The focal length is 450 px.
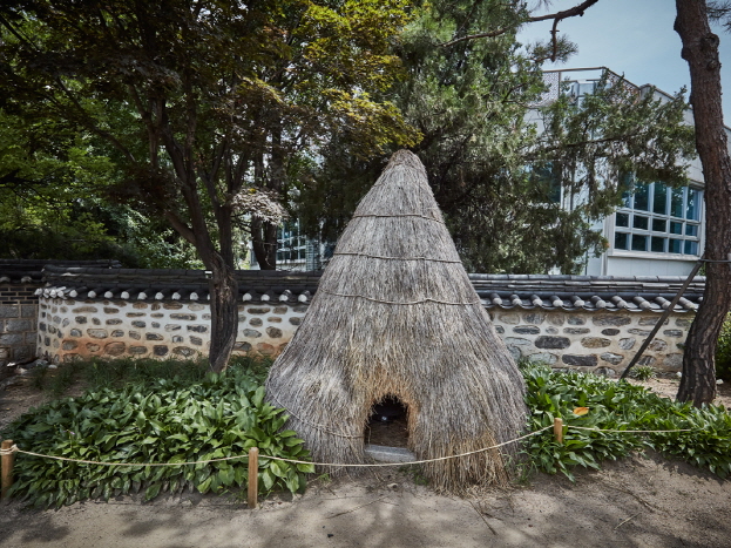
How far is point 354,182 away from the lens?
7999 mm

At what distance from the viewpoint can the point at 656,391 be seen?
575 cm

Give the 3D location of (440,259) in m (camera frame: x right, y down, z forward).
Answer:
(0.69, -0.13, 4.07)

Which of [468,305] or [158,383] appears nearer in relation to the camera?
[468,305]

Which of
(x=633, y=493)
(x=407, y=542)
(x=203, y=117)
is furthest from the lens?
(x=203, y=117)

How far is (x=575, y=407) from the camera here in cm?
426

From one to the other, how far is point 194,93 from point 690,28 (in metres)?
5.80

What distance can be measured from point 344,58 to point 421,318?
3684mm

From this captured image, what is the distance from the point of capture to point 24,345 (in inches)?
316

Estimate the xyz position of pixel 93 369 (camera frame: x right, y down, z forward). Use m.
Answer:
(-3.87, 1.35, 6.42)

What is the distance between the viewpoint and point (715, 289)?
184 inches

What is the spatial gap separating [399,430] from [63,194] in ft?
27.4

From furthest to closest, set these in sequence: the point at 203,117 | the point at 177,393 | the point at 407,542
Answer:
the point at 203,117 → the point at 177,393 → the point at 407,542

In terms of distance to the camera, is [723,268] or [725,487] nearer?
[725,487]

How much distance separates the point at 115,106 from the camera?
28.6 feet

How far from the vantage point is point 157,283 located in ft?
23.7

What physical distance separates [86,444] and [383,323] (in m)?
2.67

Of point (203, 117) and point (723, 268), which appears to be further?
point (203, 117)

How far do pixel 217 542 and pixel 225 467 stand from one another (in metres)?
0.61

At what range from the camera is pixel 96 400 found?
4.44 metres

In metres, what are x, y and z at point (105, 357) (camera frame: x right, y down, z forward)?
(-4.18, 1.34, 7.25)

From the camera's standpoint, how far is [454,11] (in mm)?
8137

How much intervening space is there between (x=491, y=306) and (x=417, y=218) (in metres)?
2.85
